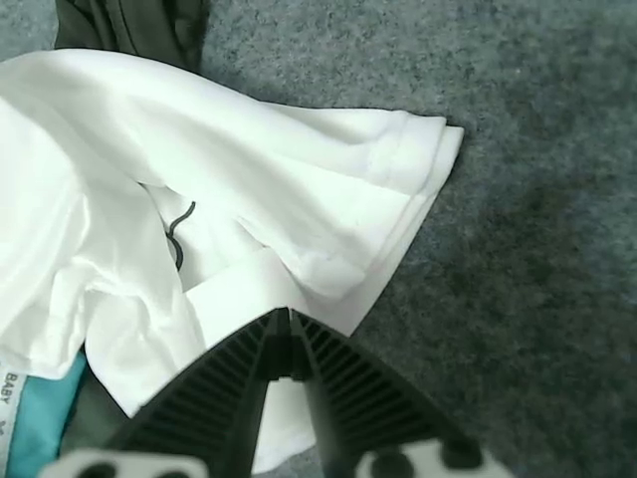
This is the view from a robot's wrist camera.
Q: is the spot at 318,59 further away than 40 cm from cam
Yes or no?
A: no
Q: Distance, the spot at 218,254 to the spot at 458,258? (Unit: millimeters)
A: I'd say 81 mm.
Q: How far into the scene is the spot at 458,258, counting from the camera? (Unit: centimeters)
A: Estimated at 15.0 cm.
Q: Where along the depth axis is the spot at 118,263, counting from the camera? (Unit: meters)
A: About 0.147 m.
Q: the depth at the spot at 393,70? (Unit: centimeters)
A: That's 17.3 cm.
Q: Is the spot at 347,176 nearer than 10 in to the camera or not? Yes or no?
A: yes
